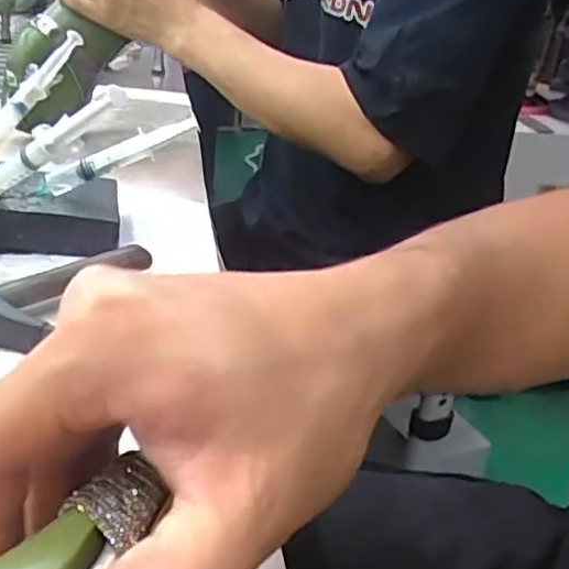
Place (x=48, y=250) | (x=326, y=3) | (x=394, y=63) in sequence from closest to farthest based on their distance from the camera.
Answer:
(x=48, y=250) < (x=394, y=63) < (x=326, y=3)

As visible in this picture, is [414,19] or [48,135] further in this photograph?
[414,19]

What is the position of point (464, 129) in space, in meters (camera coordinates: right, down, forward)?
(0.179, -0.154, 0.699)

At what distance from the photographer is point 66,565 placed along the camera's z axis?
173 millimetres

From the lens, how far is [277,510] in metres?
0.171

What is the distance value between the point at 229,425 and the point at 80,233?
36.0 centimetres

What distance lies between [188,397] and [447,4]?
1.888ft

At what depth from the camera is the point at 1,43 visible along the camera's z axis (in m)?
1.676

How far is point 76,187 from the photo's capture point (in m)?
0.520

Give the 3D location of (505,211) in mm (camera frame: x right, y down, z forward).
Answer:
(109, -36, 350)

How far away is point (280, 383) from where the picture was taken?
0.182m

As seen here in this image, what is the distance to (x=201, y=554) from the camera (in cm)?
15.6

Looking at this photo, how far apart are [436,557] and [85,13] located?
0.614 m

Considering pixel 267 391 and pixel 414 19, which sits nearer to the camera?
pixel 267 391

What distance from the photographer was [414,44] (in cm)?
64.7

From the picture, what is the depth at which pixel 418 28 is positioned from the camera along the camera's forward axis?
645mm

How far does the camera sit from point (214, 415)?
17.3 centimetres

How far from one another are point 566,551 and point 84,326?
336 mm

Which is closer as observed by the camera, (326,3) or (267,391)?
(267,391)

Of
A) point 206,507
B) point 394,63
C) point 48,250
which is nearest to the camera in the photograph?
point 206,507

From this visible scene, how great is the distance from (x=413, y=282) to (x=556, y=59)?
1.491 m

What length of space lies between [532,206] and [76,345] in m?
0.265

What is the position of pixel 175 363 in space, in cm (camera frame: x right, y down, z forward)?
(-2.7, 2.0, 17.3)
